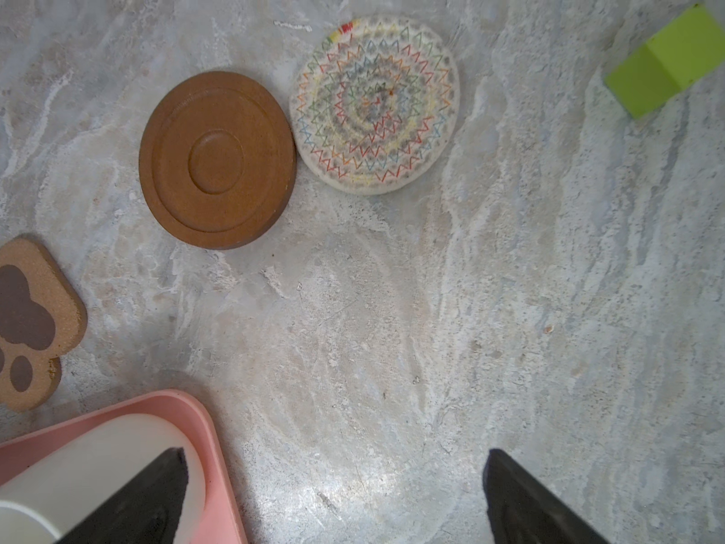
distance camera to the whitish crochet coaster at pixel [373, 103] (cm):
20.9
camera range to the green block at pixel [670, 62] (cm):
17.9
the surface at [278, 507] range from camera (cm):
19.3
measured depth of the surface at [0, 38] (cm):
21.5
